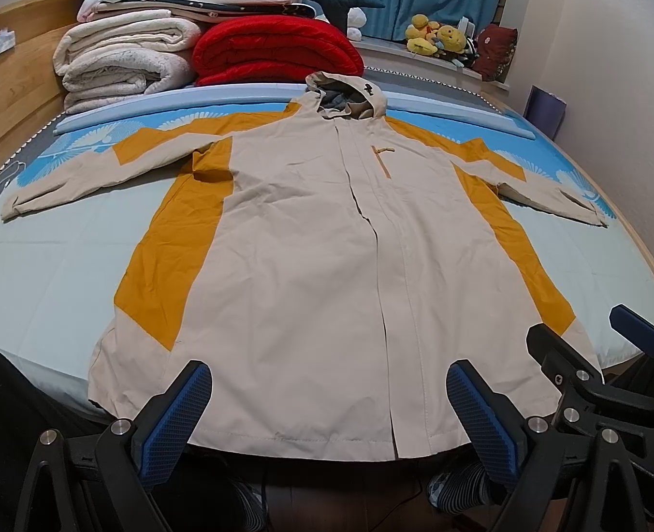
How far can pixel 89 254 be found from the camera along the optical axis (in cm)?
32.3

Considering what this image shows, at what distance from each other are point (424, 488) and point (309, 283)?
0.550 metres

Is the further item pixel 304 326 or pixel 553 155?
pixel 553 155

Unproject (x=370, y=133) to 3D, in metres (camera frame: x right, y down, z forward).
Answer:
(0.098, -0.305, 0.634)

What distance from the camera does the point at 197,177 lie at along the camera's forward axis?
44.8cm

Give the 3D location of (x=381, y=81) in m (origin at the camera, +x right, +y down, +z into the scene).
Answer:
(0.231, -0.801, 1.100)

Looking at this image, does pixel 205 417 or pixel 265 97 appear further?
pixel 265 97

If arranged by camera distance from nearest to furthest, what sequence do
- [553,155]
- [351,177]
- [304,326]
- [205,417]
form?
1. [205,417]
2. [304,326]
3. [351,177]
4. [553,155]

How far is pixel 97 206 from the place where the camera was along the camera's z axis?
0.393 metres

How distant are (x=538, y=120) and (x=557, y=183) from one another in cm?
79.6

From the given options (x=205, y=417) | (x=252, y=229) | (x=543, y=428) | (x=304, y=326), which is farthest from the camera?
(x=252, y=229)

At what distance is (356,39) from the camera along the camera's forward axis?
116.4cm

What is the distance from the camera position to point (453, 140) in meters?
0.736

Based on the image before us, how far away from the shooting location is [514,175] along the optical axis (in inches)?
24.90

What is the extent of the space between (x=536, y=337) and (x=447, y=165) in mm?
552

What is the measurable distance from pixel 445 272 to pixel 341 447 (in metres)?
0.242

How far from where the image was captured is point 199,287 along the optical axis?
0.308 m

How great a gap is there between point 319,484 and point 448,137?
3.043 ft

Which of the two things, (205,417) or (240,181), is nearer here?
(205,417)

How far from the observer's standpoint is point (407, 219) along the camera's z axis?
42.1 centimetres

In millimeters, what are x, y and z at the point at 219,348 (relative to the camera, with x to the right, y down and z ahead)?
(-104, 79, 265)

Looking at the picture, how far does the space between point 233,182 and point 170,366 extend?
0.965 feet

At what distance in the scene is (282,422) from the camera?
0.761 ft
